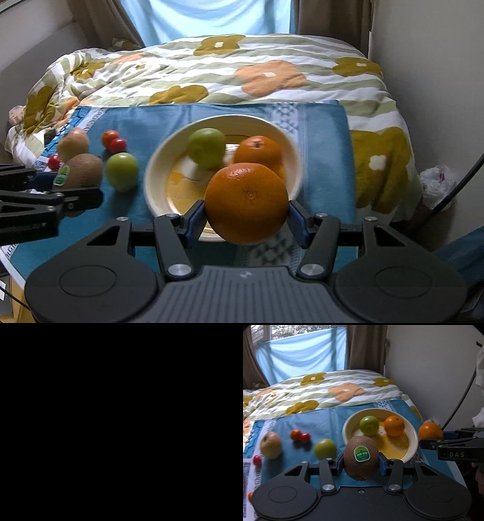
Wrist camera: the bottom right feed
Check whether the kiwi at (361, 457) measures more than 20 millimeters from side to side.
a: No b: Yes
b
